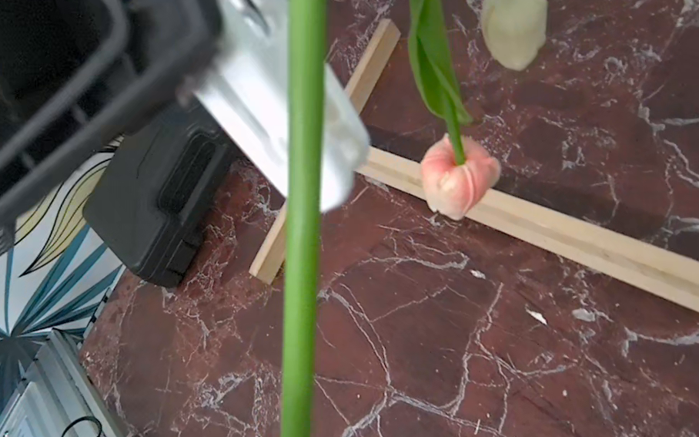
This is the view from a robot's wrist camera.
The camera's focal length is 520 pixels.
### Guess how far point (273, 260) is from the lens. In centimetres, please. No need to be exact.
50 cm

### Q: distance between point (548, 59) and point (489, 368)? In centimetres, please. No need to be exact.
23 cm

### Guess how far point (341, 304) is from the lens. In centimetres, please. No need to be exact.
45 cm

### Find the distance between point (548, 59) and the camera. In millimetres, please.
440 mm

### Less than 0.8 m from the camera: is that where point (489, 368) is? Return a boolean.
true

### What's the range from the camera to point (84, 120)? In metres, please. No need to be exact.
0.08 m

